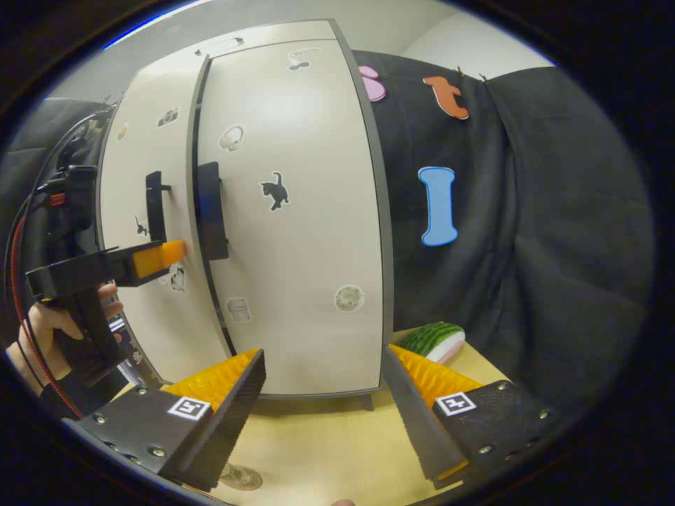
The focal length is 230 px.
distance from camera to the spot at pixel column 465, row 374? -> ~18.7 inches
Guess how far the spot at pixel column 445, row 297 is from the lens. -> ~30.5 inches
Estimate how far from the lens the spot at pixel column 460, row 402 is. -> ~2.5 inches
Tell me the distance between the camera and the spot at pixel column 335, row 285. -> ~12.5 inches
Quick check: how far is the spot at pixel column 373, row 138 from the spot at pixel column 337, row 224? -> ~6.0 inches
